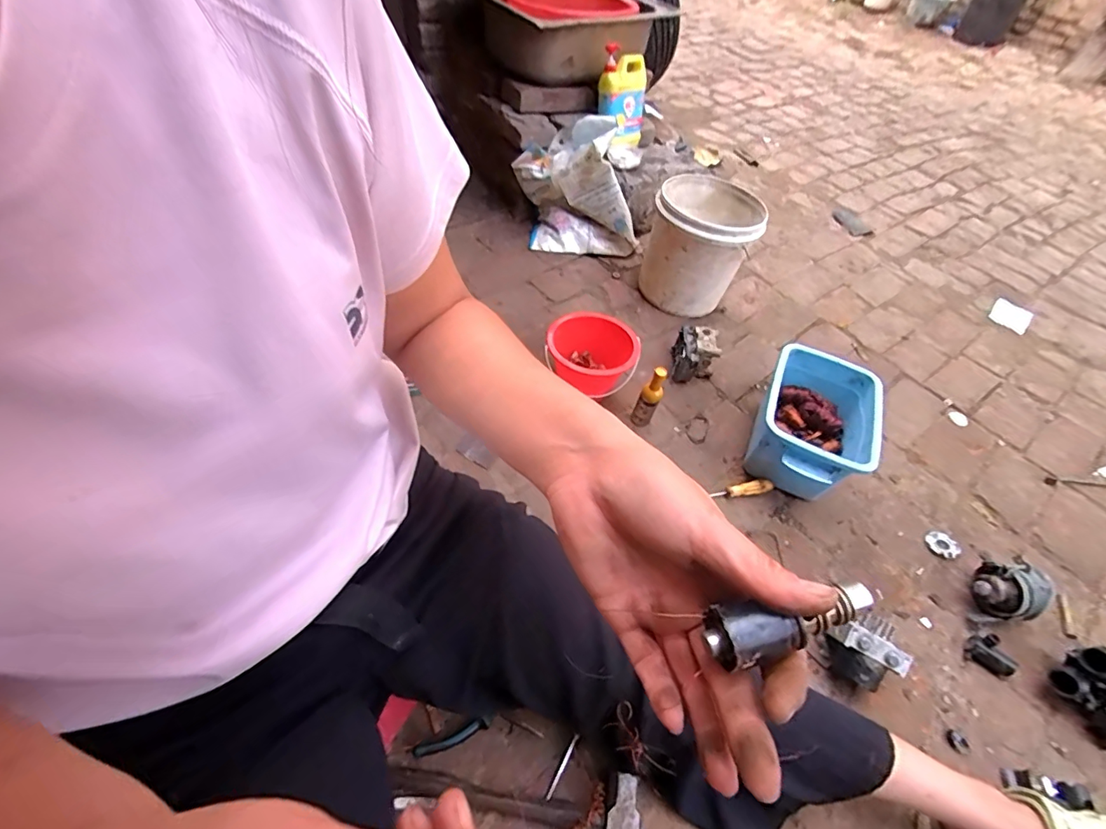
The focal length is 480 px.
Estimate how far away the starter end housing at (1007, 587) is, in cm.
78.0
